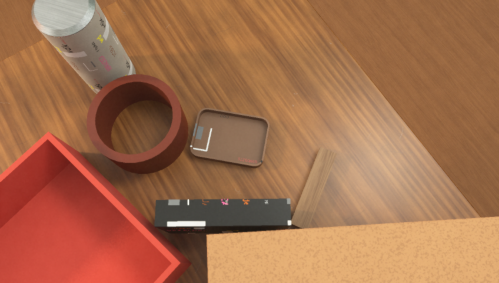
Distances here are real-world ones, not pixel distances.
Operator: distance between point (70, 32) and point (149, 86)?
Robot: 10.1 centimetres
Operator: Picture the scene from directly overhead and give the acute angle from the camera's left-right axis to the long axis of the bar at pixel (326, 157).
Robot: 67 degrees
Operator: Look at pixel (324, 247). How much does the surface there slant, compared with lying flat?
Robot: 0 degrees
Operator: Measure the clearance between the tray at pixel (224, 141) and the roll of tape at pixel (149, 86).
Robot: 0.7 centimetres
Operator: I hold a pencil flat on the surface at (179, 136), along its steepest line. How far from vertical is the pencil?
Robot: 1 degree
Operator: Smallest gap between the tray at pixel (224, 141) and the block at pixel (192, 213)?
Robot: 4.4 centimetres
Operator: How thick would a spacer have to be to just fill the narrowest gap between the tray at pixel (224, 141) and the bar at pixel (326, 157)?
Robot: 5.0 centimetres
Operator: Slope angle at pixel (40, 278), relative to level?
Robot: 0 degrees
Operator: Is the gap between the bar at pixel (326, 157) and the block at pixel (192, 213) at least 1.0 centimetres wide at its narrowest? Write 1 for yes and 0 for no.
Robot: 0
